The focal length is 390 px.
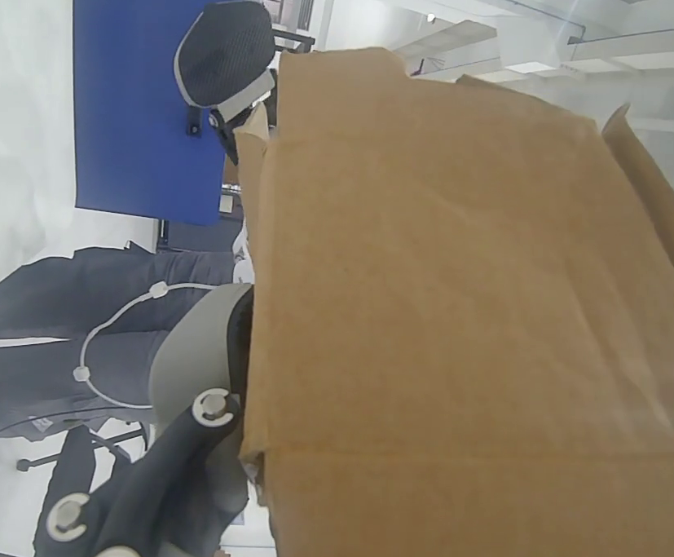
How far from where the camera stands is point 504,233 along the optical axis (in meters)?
0.10

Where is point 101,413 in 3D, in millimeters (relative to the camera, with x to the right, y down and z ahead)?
(-477, 272, 704)

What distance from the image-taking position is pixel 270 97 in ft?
0.79

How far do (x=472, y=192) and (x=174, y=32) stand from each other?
0.58 m

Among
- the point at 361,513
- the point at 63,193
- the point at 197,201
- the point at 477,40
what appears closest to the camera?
the point at 361,513

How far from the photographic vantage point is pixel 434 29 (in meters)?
6.55

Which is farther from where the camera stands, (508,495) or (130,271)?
(130,271)

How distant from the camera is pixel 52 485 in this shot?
1.11m

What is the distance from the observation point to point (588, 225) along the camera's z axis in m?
0.11

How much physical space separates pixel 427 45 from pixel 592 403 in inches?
314.89

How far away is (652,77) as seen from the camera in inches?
217.83

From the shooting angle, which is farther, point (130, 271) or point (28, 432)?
point (130, 271)

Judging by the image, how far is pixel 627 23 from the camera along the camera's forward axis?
5.67 metres

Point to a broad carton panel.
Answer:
[494,382]

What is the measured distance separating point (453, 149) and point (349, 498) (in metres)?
0.09

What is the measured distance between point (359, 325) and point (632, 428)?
5.5cm

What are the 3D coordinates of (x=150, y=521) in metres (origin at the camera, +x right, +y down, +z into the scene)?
(-0.032, 0.042, 0.058)

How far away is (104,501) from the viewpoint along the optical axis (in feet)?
0.21
